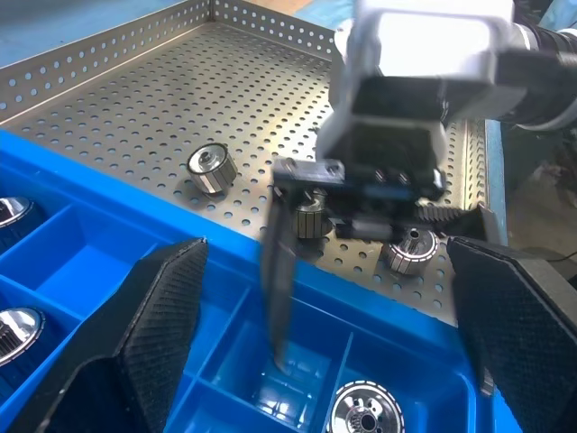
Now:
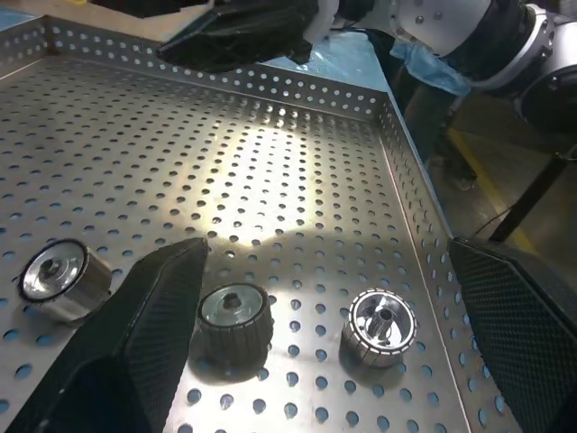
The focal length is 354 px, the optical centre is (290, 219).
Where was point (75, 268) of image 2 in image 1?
[218, 161]
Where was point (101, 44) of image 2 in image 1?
[247, 16]
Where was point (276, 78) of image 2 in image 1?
hidden
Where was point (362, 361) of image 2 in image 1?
[391, 266]
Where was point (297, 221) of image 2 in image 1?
hidden
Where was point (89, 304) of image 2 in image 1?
[222, 185]
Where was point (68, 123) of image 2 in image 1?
[217, 73]
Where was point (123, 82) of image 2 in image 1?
[257, 47]
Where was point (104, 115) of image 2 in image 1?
[242, 71]
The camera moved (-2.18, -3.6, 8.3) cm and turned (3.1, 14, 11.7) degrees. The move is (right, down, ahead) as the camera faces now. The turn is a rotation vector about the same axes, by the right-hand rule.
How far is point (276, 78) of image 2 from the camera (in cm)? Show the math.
In image 1: hidden, so can't triangulate
Depth ≈ 41.1 cm
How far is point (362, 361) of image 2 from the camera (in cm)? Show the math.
In image 1: (391, 266)
Lens distortion: small
Without the rotation = (391, 266) rotated by (-3.1, -14, -11.7) degrees = (312, 271)
Parallax in y = 271 - 361 = -90 px
Pixels from centre = 271 - 219 = 52 px
Depth = (focal length × move down - pixels from centre × move ahead) / parallax = (354 × (-3.6) - 52 × 8.3) / (-90) = (-1274.4 - 431.6) / (-90) = -1706 / (-90) = 19.0 cm
